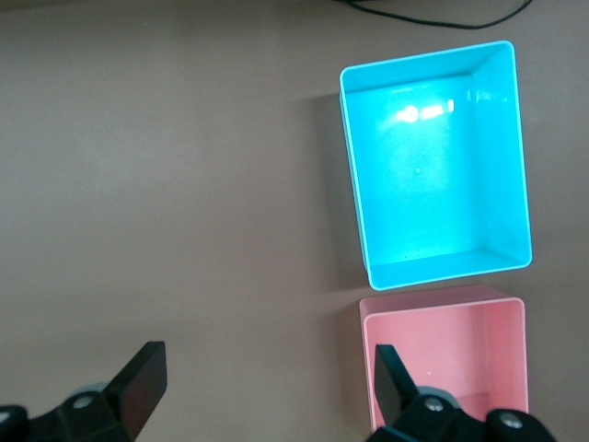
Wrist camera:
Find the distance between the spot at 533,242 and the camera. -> 60.7 centimeters
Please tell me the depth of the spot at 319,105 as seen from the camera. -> 58.4 centimeters
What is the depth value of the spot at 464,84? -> 57.9 centimeters
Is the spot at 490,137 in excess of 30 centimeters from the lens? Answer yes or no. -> yes
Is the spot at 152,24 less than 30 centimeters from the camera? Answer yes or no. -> no
